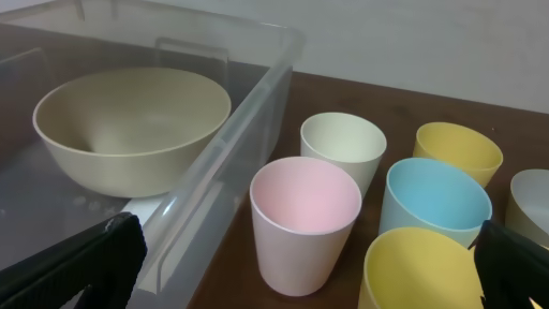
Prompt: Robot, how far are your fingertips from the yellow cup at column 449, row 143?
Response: 296 mm

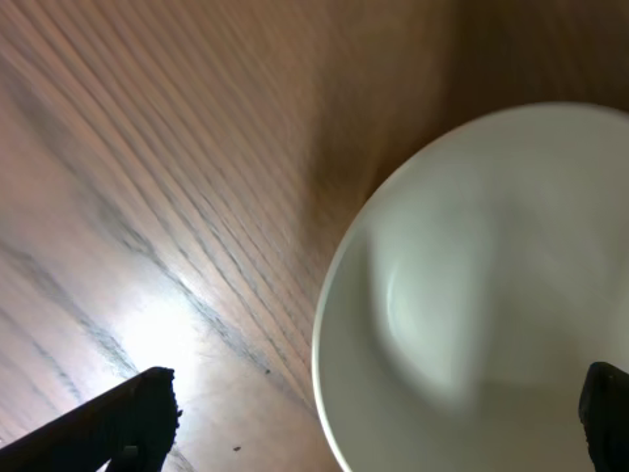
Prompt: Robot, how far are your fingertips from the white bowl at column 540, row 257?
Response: 148 mm

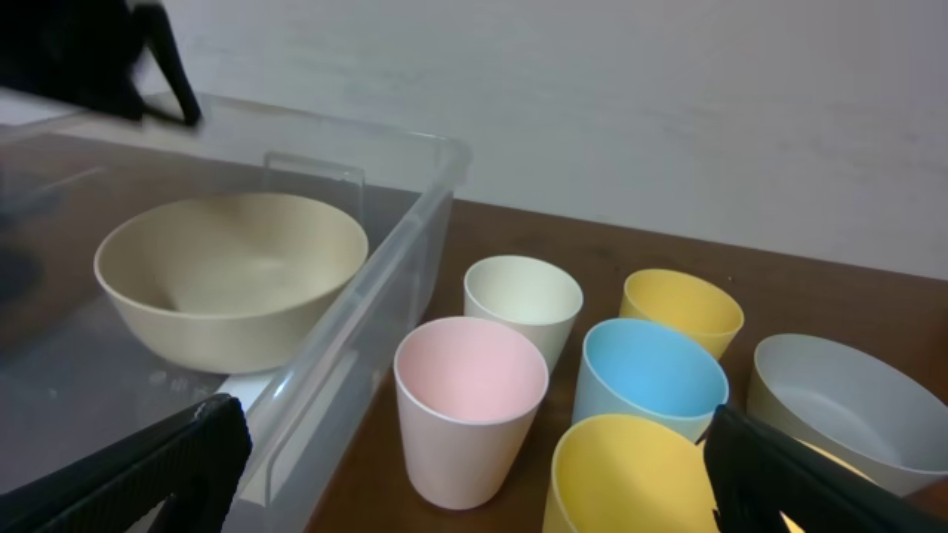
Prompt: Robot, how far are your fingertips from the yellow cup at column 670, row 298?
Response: 296 mm

